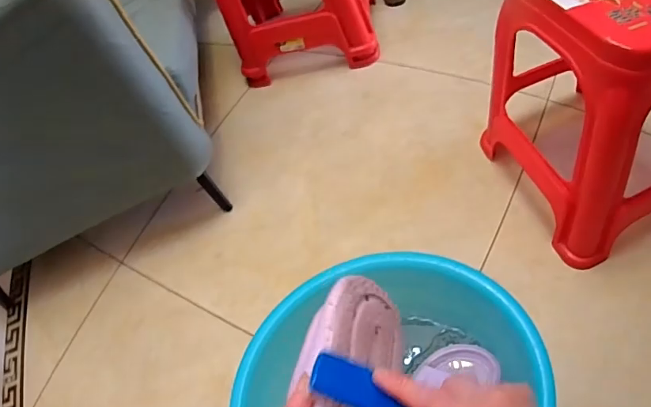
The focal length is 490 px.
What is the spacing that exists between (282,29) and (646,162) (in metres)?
0.934

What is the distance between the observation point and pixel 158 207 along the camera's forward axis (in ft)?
4.022

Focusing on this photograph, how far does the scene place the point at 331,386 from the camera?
318mm

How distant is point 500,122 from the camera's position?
0.899 meters

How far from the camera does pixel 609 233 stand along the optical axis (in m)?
0.771

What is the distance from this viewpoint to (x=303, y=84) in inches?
51.62

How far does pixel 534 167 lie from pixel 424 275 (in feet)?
1.275

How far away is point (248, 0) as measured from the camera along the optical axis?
4.815 ft

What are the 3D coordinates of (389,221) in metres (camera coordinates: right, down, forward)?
(0.129, 0.034, 0.993)

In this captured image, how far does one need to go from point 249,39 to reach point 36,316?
3.117ft

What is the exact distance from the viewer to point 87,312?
1.092 meters

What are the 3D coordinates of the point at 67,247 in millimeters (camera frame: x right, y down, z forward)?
(-736, 107, 1260)

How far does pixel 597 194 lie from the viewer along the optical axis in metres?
0.711

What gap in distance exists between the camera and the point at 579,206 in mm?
754

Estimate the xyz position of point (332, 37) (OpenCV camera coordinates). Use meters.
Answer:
(0.025, -0.438, 1.236)
